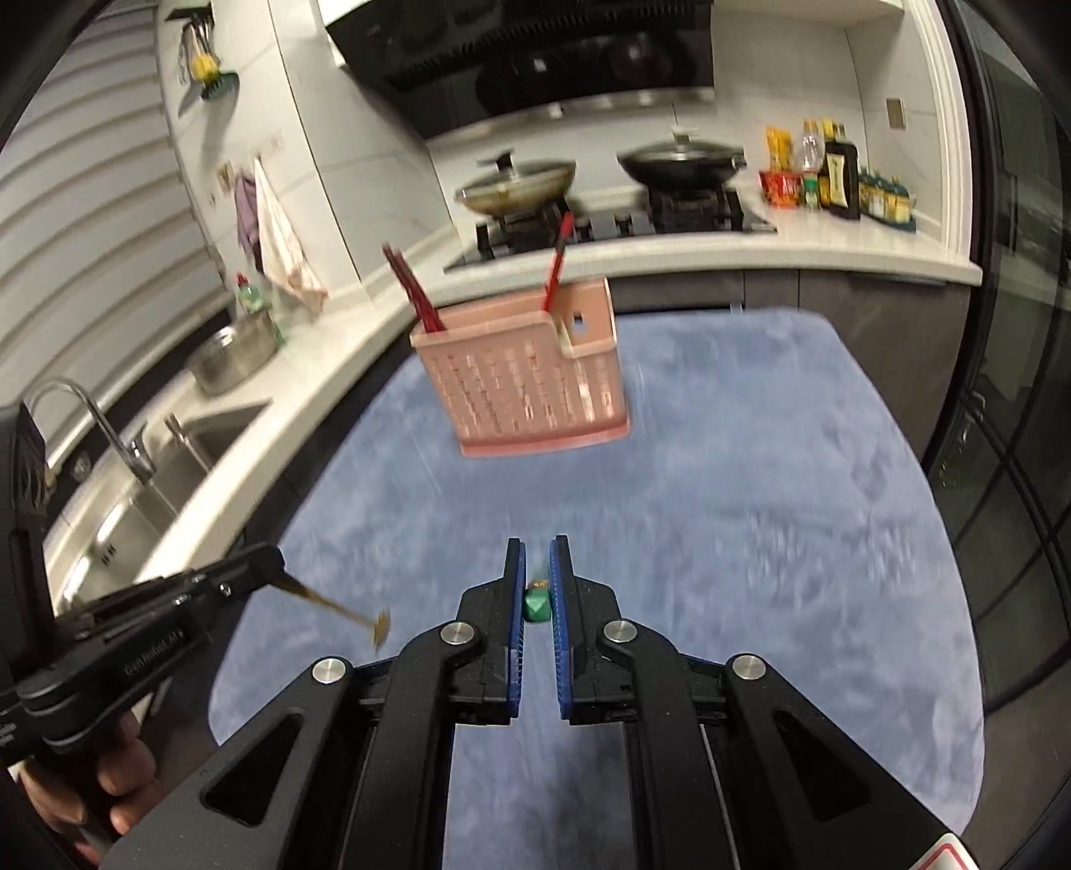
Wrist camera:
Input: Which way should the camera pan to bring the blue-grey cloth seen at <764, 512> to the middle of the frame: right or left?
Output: right
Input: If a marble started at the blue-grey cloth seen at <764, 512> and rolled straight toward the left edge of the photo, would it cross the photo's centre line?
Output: yes
